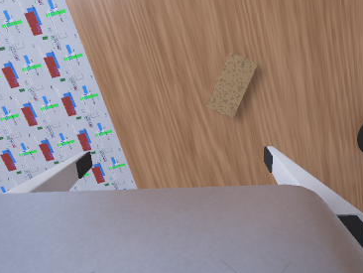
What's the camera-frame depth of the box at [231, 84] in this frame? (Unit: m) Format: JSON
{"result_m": 0.354}
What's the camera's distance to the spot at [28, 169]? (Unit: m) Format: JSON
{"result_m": 1.171}
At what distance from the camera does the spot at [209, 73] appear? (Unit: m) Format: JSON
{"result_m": 0.371}
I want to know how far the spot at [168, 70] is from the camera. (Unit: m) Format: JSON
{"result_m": 0.372}
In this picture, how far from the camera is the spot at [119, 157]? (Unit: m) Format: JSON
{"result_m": 1.137}
